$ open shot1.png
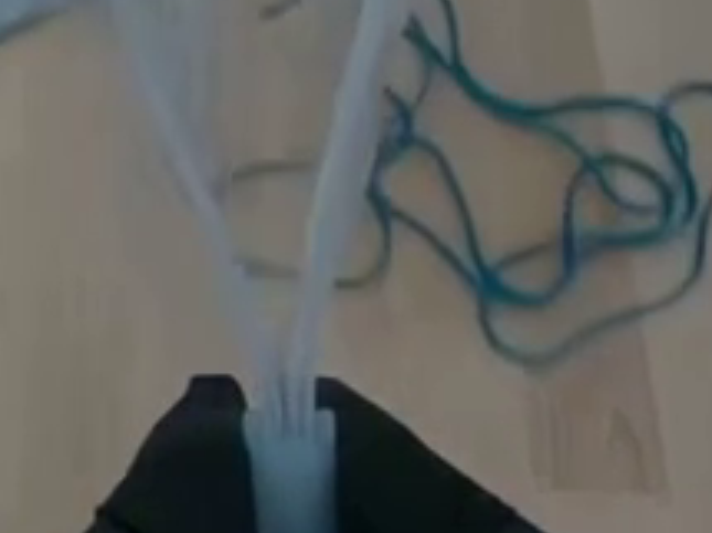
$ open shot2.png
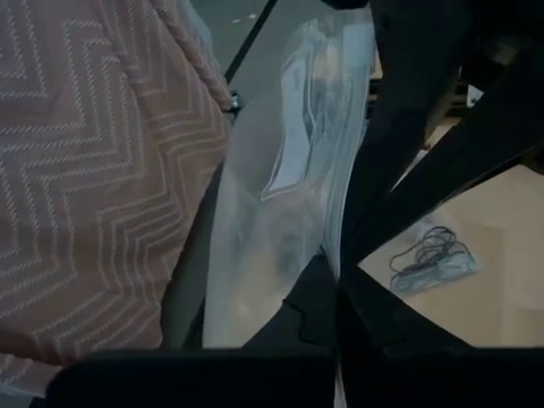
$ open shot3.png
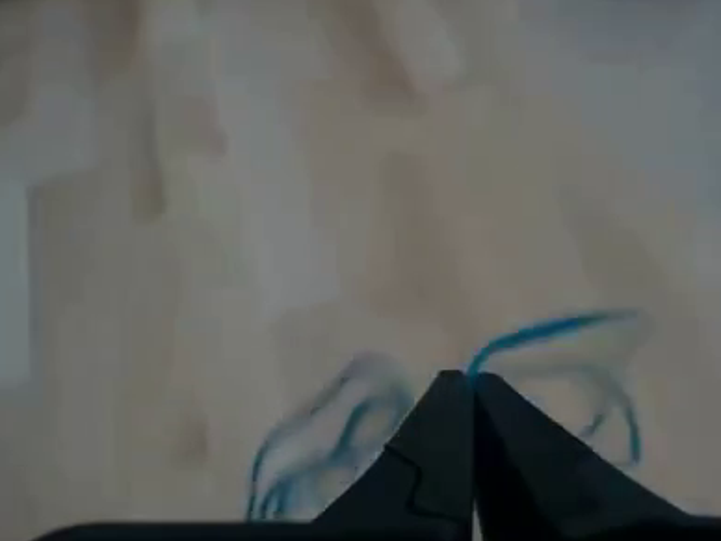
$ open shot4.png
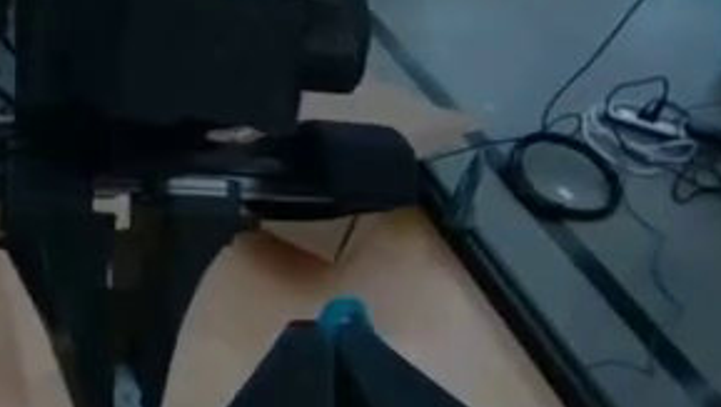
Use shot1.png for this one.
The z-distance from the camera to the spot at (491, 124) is 405 mm.
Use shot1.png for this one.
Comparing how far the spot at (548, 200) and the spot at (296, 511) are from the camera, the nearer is the spot at (296, 511).
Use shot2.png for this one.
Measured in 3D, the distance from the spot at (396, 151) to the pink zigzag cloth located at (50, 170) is 1020 mm.
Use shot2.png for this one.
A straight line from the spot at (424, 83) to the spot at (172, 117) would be 1286 mm long.
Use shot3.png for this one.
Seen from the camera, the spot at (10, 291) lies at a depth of 355 mm.
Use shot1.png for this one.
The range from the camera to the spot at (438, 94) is 406 mm.
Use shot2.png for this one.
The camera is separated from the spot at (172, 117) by 1294 mm.
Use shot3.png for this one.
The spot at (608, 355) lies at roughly 296 mm from the camera.
